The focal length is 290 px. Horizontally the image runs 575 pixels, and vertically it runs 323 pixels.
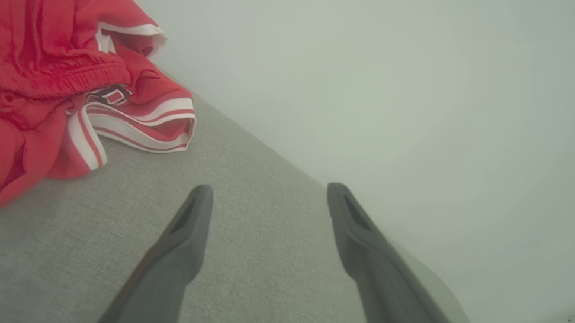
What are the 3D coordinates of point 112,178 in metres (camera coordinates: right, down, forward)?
(-0.145, 0.014, 0.233)

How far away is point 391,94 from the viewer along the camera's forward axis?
2.128 ft

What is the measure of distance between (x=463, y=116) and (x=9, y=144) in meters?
0.764

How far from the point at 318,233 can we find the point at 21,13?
0.373m

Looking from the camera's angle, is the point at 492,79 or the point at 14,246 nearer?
the point at 14,246

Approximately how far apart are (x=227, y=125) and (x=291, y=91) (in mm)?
239

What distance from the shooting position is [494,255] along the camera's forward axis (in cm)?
87.4

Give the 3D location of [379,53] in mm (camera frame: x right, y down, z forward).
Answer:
(188, -219, 606)

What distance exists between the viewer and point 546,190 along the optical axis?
75.5 cm

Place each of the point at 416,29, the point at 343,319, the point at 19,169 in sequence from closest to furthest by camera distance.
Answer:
the point at 19,169, the point at 343,319, the point at 416,29

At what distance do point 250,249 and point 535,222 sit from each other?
89.5cm

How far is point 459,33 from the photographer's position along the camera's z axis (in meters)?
0.582

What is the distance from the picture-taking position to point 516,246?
0.852m

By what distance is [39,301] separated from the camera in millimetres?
151

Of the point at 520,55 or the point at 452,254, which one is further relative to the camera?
the point at 452,254

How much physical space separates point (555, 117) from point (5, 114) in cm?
90.8

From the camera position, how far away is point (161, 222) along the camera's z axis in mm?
238

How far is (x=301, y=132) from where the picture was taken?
2.281 feet

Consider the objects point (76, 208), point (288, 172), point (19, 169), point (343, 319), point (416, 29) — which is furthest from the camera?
point (416, 29)

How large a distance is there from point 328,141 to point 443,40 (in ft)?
1.011

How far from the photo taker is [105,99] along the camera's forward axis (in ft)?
0.763

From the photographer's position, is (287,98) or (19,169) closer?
(19,169)

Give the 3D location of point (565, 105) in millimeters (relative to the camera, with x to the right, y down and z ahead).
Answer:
(602, -122, 633)
